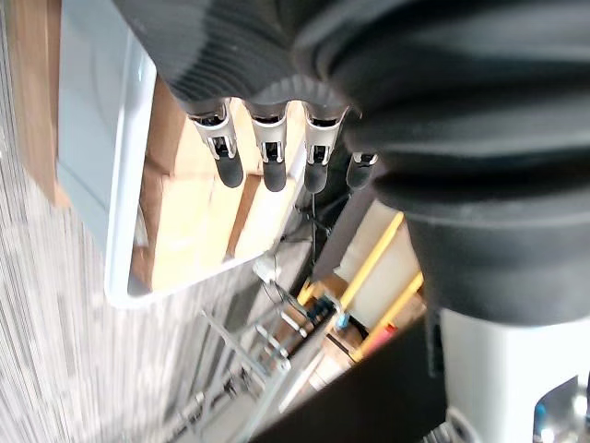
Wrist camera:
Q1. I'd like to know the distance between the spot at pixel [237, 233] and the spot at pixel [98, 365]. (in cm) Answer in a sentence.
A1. The direct distance between the spot at pixel [237, 233] and the spot at pixel [98, 365] works out to 111.3 cm.

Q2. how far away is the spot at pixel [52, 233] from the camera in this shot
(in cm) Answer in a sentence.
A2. The estimated depth of the spot at pixel [52, 233] from the camera is 75.1 cm.

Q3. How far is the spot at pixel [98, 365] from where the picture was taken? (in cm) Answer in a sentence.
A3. In this image, the depth of the spot at pixel [98, 365] is roughly 120.1 cm.

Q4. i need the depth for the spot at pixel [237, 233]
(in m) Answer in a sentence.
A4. The estimated depth of the spot at pixel [237, 233] from the camera is 0.611 m.

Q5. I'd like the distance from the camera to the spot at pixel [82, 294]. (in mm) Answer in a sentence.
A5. The spot at pixel [82, 294] lies at roughly 939 mm from the camera.

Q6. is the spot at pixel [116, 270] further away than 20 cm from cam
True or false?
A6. true

